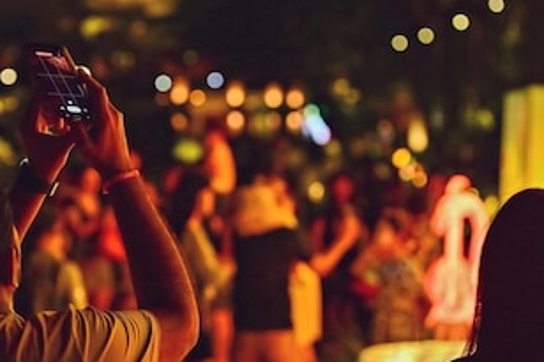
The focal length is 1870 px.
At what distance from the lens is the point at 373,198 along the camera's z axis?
54.3 feet

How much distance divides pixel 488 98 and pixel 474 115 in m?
0.58

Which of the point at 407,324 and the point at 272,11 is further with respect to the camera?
the point at 272,11

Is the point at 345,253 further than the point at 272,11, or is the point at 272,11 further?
the point at 272,11

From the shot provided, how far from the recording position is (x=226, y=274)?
12.7m

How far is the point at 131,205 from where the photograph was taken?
2.98 m

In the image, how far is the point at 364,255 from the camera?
1476 centimetres

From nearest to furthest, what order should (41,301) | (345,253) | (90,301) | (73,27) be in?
(41,301)
(90,301)
(345,253)
(73,27)

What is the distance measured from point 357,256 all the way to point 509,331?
12.6 metres

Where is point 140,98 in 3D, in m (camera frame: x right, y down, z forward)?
(-2.32, -1.46, 32.87)

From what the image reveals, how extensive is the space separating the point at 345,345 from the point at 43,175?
11.3m

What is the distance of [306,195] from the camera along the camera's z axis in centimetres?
2426

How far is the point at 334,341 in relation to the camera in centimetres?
1576

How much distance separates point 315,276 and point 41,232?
2443mm

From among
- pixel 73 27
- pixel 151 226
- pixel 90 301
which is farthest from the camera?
pixel 73 27

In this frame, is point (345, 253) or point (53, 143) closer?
point (53, 143)

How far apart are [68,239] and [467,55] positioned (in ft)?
74.6

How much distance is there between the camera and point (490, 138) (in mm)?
32445

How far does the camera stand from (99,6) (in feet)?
103

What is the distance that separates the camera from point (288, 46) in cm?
3486

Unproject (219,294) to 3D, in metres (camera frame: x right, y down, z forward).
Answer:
(-0.33, 0.72, 11.94)

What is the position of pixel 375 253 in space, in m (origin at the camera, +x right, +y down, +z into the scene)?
(0.78, 0.55, 14.19)

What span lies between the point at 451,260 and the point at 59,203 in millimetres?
4467
